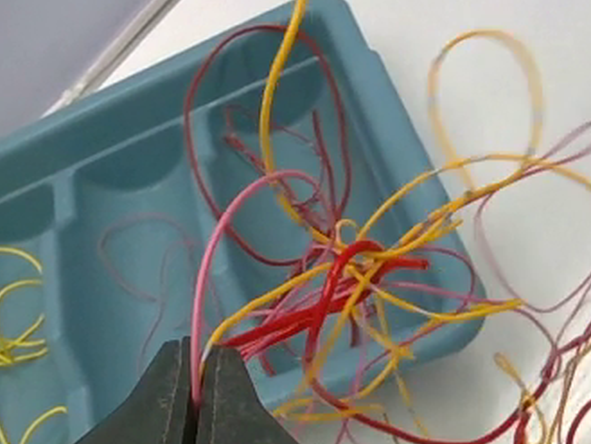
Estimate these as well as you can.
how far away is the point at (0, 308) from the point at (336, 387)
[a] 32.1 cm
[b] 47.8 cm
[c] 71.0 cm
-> a
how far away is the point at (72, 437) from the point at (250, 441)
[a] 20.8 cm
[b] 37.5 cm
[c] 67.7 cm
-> b
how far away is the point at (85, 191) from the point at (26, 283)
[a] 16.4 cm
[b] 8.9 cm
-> b
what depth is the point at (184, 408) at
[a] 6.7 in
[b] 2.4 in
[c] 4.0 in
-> c
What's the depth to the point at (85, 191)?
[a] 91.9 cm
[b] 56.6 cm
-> b
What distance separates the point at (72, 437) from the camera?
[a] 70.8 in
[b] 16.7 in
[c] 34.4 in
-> b
